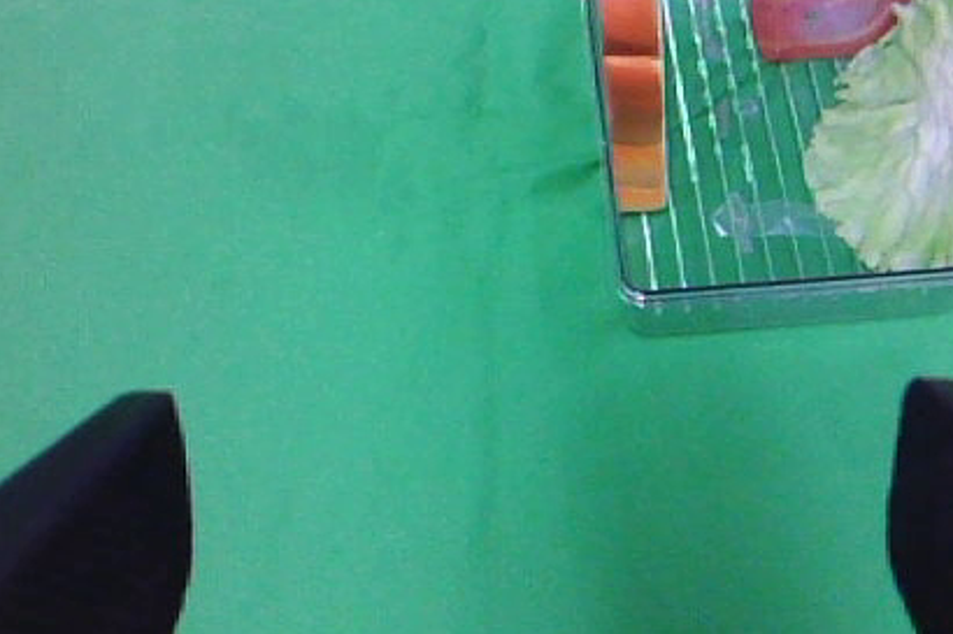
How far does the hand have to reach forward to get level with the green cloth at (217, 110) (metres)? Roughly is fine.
The green cloth at (217, 110): 0.36 metres.
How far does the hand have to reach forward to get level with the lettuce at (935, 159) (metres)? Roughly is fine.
The lettuce at (935, 159): 0.29 metres.
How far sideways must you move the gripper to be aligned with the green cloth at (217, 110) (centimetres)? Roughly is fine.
Probably 13 centimetres to the left.
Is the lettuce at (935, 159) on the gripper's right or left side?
Right, no doubt.
